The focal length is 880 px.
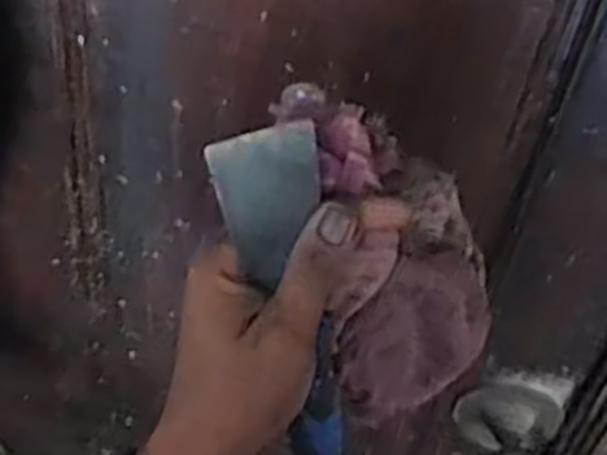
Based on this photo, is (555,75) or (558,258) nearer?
(555,75)

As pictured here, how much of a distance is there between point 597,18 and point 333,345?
0.863ft

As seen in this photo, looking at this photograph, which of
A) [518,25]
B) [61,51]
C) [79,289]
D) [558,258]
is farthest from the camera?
[79,289]

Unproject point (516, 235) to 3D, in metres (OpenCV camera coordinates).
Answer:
(0.157, 0.005, 0.663)

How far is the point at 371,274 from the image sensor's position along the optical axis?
41.4cm

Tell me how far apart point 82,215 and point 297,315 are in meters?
0.382

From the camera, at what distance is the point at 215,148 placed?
0.379 meters

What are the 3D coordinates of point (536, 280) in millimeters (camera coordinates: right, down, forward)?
(179, 40, 697)

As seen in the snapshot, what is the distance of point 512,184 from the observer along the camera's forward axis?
630 millimetres

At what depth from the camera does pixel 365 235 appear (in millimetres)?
412

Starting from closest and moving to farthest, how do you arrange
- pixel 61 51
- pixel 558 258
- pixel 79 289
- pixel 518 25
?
pixel 518 25 → pixel 61 51 → pixel 558 258 → pixel 79 289

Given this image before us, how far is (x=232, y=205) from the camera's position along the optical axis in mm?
392

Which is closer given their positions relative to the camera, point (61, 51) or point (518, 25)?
point (518, 25)

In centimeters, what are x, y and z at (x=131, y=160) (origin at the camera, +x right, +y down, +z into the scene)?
(-13.1, -5.1, 66.3)

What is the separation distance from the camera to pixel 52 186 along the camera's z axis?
70.5cm

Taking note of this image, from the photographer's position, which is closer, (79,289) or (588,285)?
(588,285)

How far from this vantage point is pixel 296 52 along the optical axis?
0.573 meters

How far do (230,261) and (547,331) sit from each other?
41.3cm

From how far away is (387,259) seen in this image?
0.412 m

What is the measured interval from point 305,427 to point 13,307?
19.02 inches

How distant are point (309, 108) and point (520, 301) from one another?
35.3 cm

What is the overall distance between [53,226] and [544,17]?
0.426 meters

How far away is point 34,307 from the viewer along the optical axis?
817 mm
